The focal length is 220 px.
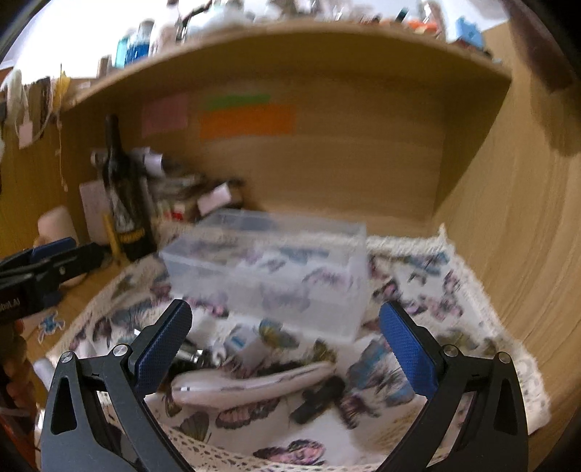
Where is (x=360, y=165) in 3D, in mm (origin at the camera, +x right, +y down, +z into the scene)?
(150, -150, 410)

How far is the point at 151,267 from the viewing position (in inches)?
13.69

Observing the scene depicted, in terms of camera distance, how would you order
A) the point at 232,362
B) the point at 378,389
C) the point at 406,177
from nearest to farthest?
the point at 378,389 → the point at 232,362 → the point at 406,177

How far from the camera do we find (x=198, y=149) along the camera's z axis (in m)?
0.445

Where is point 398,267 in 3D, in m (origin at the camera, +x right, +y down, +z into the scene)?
(0.192, 0.045, 0.343)

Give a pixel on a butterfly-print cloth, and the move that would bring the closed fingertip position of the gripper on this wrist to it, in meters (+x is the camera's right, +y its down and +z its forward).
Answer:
(428, 290), offset (0.219, 0.039, 0.159)

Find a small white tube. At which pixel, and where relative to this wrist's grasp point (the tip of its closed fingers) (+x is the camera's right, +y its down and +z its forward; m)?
(243, 344), offset (-0.040, 0.060, 0.061)

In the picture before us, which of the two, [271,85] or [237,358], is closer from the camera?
[237,358]

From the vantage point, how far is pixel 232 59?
9.36 inches

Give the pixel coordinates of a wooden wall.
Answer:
(508, 218)

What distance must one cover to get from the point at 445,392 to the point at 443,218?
0.431m

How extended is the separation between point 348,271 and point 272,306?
15.5cm

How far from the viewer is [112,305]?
0.247 metres

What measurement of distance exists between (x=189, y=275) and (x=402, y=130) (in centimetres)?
44.5

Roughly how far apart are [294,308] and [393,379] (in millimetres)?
134

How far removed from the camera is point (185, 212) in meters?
0.404

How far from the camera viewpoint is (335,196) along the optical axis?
44.9cm

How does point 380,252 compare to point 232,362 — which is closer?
point 232,362

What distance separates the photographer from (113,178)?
0.983ft

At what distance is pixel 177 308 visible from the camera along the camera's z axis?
0.095 m

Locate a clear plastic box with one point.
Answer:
(269, 272)
